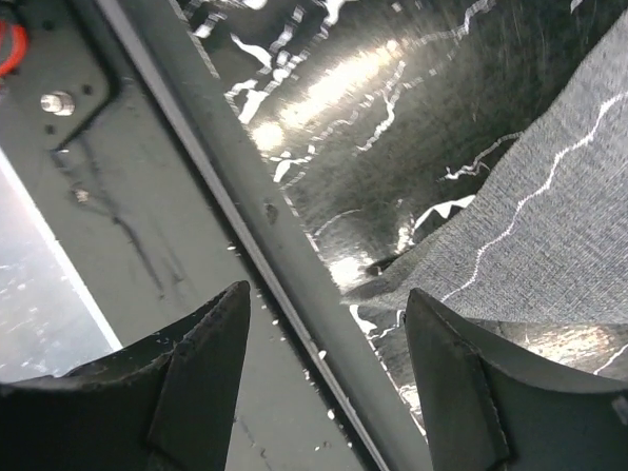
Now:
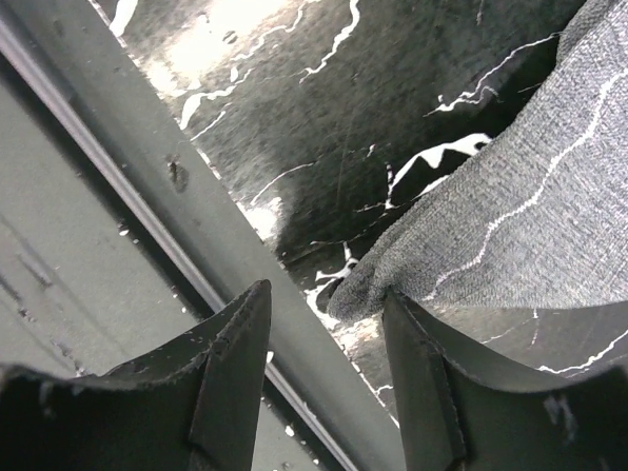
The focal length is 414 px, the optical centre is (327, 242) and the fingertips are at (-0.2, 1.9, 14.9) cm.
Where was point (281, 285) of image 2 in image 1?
[333, 295]
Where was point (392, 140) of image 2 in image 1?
[414, 197]
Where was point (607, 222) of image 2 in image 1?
[576, 259]
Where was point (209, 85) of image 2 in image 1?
[295, 155]
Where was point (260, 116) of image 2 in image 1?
[326, 176]
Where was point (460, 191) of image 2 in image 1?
[458, 225]
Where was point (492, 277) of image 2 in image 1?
[483, 293]
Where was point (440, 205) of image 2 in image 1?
[444, 238]
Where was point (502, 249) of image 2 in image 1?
[489, 269]
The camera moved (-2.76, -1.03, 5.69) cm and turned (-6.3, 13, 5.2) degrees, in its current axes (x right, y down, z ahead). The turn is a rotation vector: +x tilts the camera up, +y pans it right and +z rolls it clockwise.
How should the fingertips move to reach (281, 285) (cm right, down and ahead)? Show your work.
Match in image 1: (333, 295)
Lens distortion: small
With the camera's turn undone = (333, 295) rotated by (6.3, -13, -5.2) degrees = (241, 253)
Shift in x = 241 - 281 = -40 px
Pixels from centre = 241 - 327 = -86 px
Depth = (focal length * move right - pixels from centre * move ahead) / shift = (414 * (-2.76) - (-86) * 5.69) / (-40) = (-1142.64 - (-489.34)) / (-40) = -653.3 / (-40) = 16.3 cm
Right of the camera = (x - centre x) * depth / focal length = (281 - 327) * 16.3 / 414 = -1.8 cm
Down from the camera = (y - centre y) * depth / focal length = (285 - 242) * 16.3 / 414 = 1.7 cm
Offset = (right, down, depth) - fingertips = (-1.8, 1.7, 16.3) - (-0.2, 1.9, 14.9) = (-1.6, -0.2, 1.4) cm
If I closed now, would that point be between the fingertips? maybe
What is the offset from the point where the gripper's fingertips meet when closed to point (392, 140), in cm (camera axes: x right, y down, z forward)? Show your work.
Match in image 1: (414, 197)
Lens distortion: small
With the camera's turn undone = (414, 197) rotated by (6.3, -13, -5.2) degrees = (313, 148)
Shift in x = 313 - 392 = -79 px
Pixels from centre = 313 - 327 = -14 px
Depth = (focal length * move right - pixels from centre * move ahead) / shift = (414 * (-2.76) - (-14) * 5.69) / (-79) = (-1142.64 - (-79.66)) / (-79) = -1062.98 / (-79) = 13.5 cm
Right of the camera = (x - centre x) * depth / focal length = (392 - 327) * 13.5 / 414 = 2.1 cm
Down from the camera = (y - centre y) * depth / focal length = (140 - 242) * 13.5 / 414 = -3.3 cm
Offset = (right, down, depth) - fingertips = (2.1, -3.3, 13.5) - (-0.2, 1.9, 14.9) = (2.3, -5.2, -1.4) cm
If I closed now, would that point be between the fingertips? no
